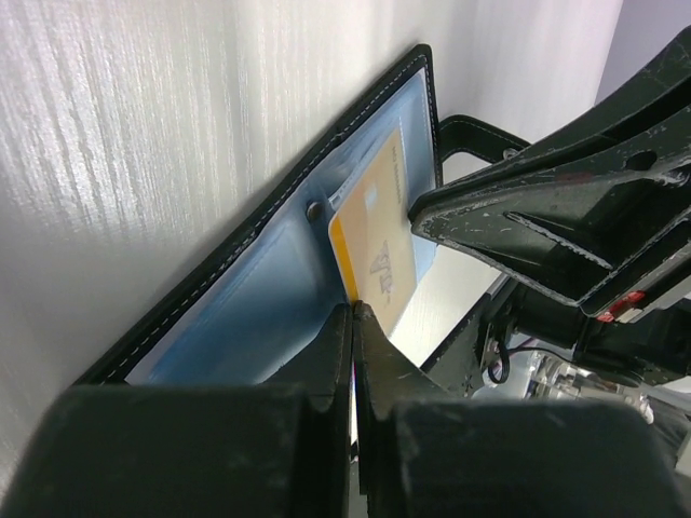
Is the separation between the orange-yellow credit card at (376, 243) and the camera under 60 mm? no
Tell me: the spot at (144, 236) or the spot at (449, 85), which is nearer the camera? I'd say the spot at (144, 236).
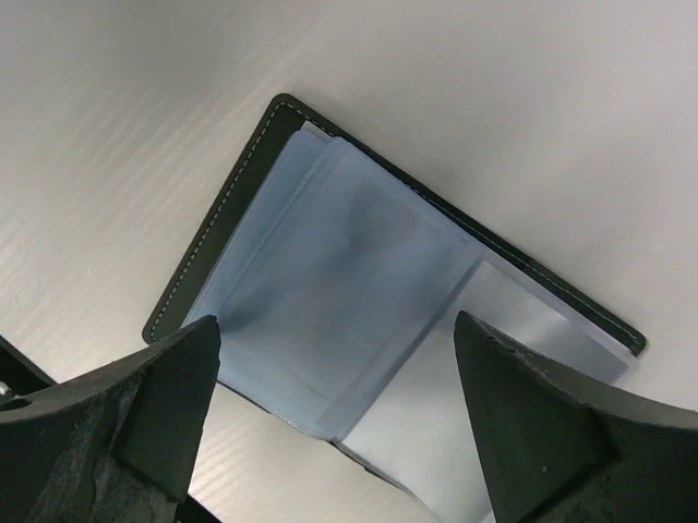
Is the separation between the card holder at (327, 251) and the camera under 300 mm? yes
Tell me: the spot at (80, 505) or the spot at (524, 368), which is nearer the camera? I'd say the spot at (80, 505).
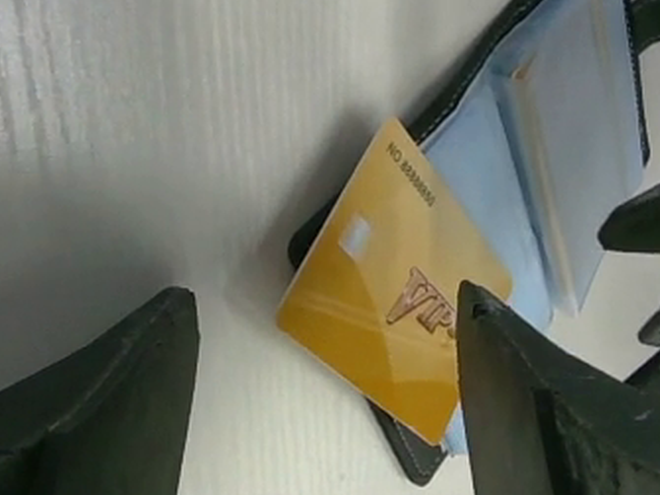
Is the separation between the black cover at (475, 71) and the camera under 300 mm? yes
Tell me: the spot at (430, 426) or the spot at (324, 95), which is nearer the camera? I'd say the spot at (324, 95).
